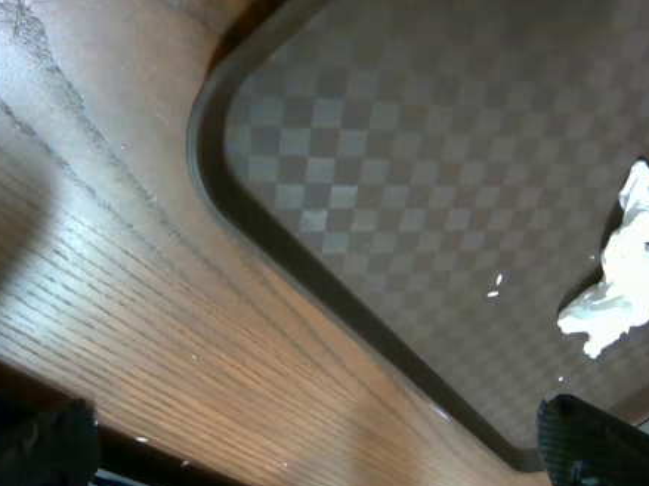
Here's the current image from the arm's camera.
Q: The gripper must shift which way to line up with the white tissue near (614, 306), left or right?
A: right
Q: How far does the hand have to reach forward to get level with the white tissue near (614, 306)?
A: 6.9 in
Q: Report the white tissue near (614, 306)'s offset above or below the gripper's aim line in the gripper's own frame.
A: down: 3.3 in
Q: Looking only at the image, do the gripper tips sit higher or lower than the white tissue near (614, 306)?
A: lower
